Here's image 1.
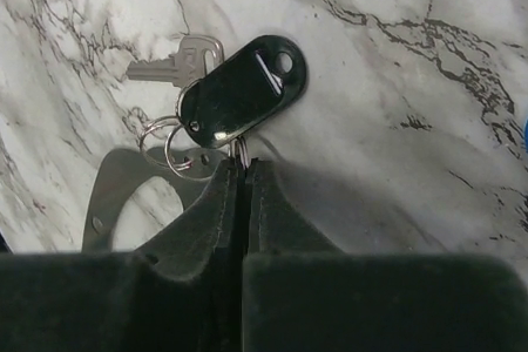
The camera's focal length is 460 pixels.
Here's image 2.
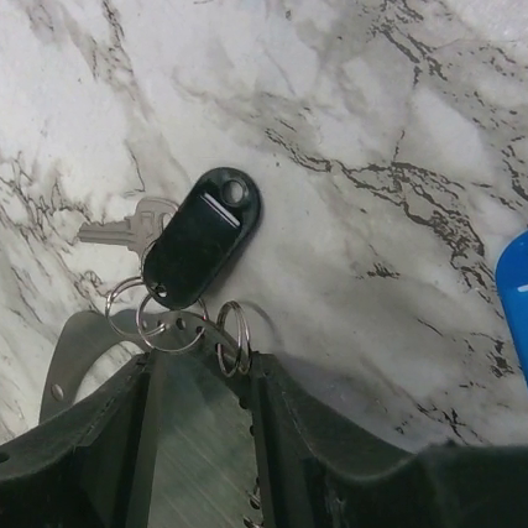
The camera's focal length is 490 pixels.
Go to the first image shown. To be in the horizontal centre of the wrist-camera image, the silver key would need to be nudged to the right.
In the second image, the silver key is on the left.
